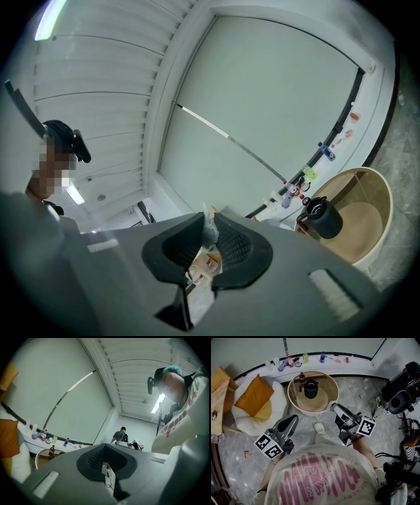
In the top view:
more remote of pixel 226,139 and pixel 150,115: pixel 150,115
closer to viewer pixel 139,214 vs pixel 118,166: pixel 118,166
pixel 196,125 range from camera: 4.6 ft
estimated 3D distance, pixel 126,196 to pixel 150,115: 8.3 ft
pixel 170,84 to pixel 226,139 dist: 4.4 ft
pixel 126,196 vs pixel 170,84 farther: pixel 126,196
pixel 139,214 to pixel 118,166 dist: 20.6 ft
